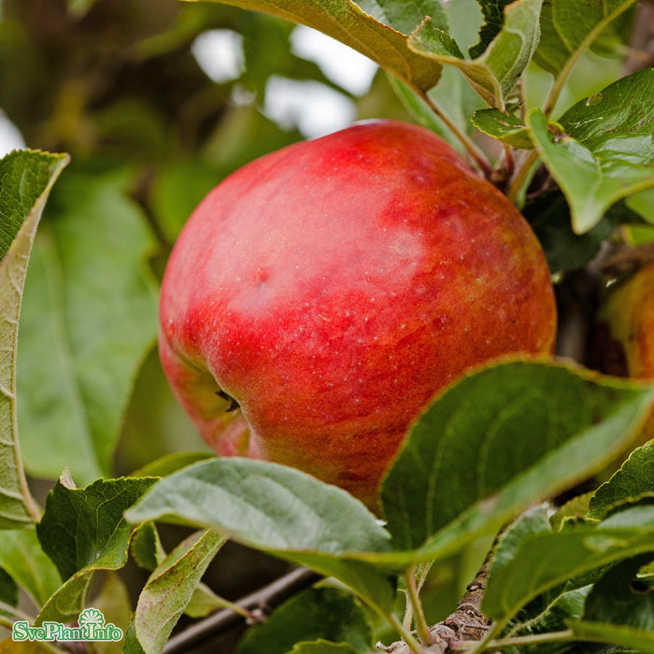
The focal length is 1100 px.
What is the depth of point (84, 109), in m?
0.391
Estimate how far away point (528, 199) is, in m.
0.219
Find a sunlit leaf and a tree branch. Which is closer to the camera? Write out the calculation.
Sunlit leaf: pixel (82, 326), depth ≈ 28.9 cm
Tree branch: pixel (248, 604), depth ≈ 22.7 cm
Compare the depths: 22.7 < 28.9
Closer to the camera: tree branch
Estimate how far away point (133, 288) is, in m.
0.296
